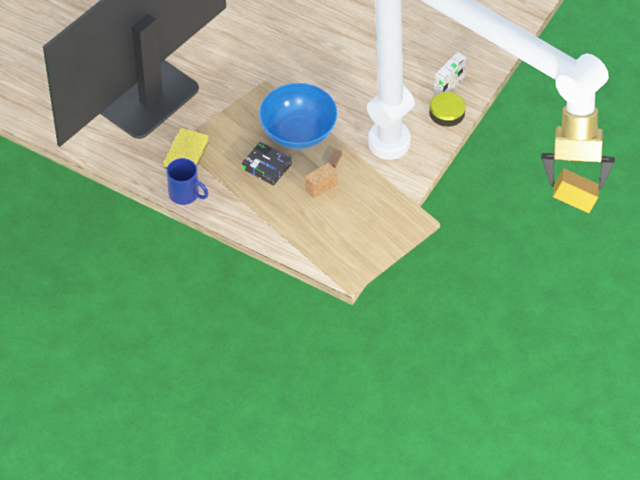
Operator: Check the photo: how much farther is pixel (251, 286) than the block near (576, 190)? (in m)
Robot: 1.20 meters
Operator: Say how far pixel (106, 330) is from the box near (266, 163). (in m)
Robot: 0.93 meters
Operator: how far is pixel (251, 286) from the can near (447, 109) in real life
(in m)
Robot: 0.95 meters
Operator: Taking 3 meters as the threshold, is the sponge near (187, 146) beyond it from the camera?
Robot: yes
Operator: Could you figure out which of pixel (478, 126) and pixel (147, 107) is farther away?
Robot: pixel (478, 126)
